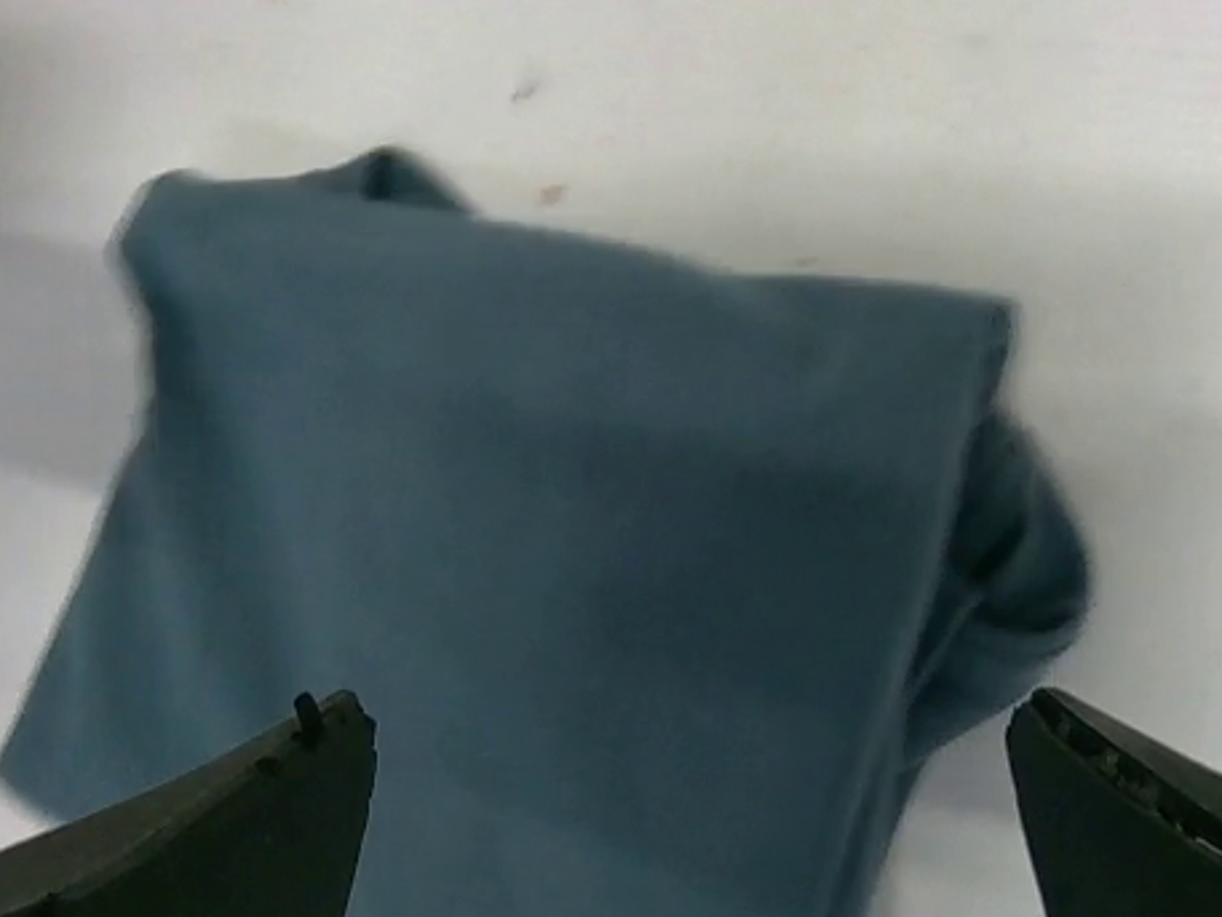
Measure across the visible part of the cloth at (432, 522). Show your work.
Physical size: about 21.5 cm
Edge pixels: (154, 375), (912, 778)
Size in pixels = sqrt((912 - 154)^2 + (778 - 375)^2) = 858 px
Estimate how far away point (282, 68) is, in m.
0.29
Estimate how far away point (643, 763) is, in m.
0.24
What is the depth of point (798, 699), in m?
0.22
